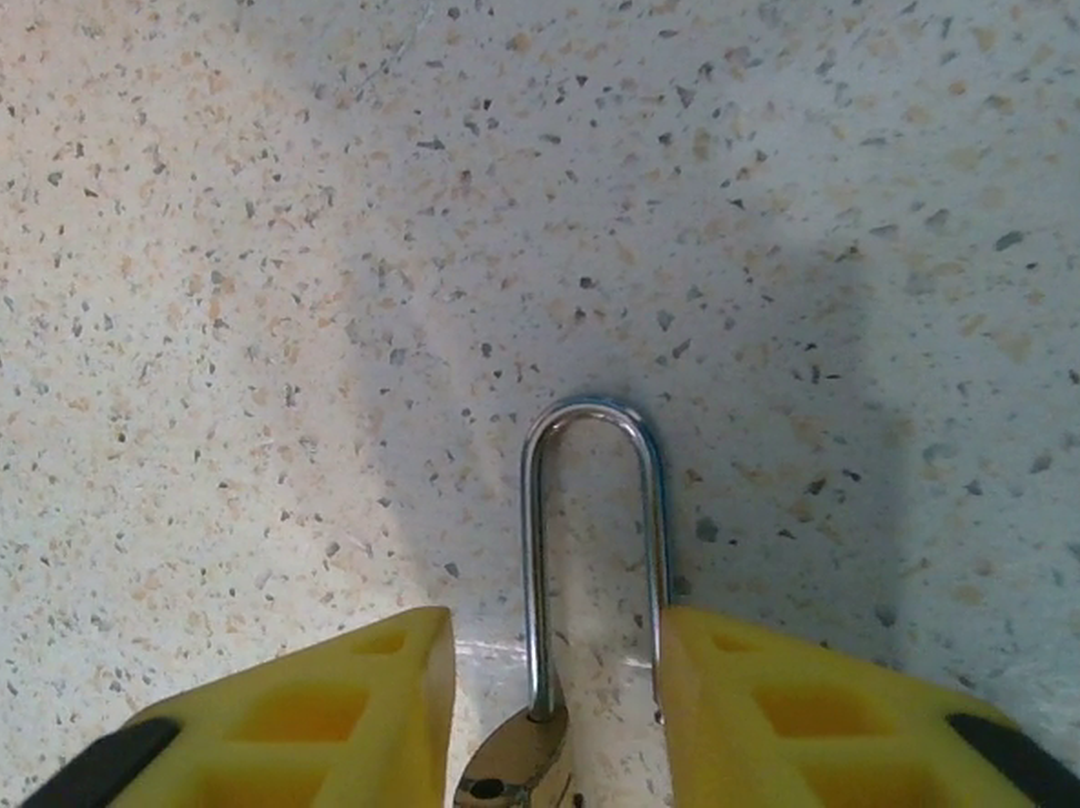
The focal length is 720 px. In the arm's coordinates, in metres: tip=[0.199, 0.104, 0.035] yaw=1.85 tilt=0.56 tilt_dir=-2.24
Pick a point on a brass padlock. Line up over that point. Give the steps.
Brass padlock: pixel (525, 767)
Where the gripper would land: (610, 585)
Error right in the image ≈ -0.009 m
Error up in the image ≈ -0.024 m
Image right, in the arm's axes = (cos(yaw), sin(yaw)) = (cos(1.85), sin(1.85)) = (-0.276, 0.961)
Image up, in the arm's axes = (-sin(yaw), cos(yaw)) = (-0.961, -0.276)
Move = error right × image right + error up × image up = -0.009 × (-0.276, 0.961) + (-0.024) × (-0.961, -0.276) = (0.026, -0.002) m
Goal = tip + move = (0.199, 0.104) + (0.026, -0.002) = (0.225, 0.102) m
Length of the move = √(0.026² + (-0.002)²) = 0.026 m
Lined up already (within 0.02 m)? 0.026 ≥ 0.02, so no
